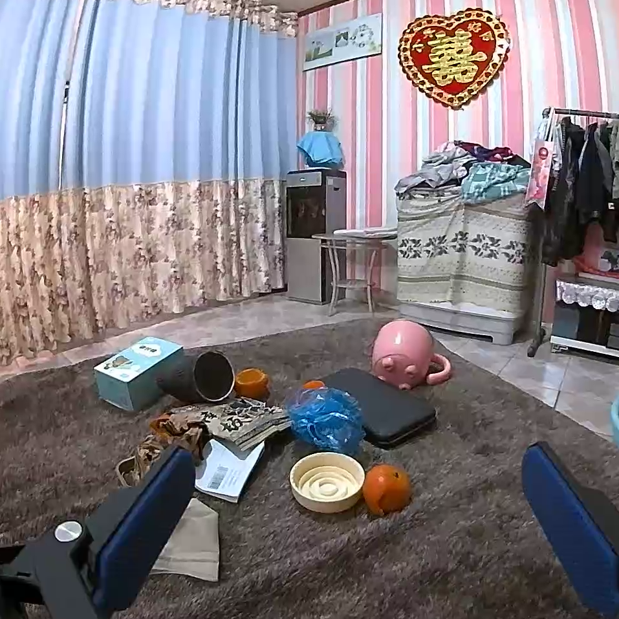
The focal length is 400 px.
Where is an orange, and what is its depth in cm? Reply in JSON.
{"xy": [387, 489], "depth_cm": 28.6}
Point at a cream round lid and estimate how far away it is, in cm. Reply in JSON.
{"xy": [327, 480], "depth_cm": 31.9}
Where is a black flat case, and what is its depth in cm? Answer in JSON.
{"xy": [389, 407], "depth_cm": 42.5}
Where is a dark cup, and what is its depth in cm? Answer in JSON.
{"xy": [203, 376], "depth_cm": 40.5}
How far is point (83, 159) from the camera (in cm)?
175.9
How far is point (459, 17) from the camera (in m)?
2.06
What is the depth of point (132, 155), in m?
2.02
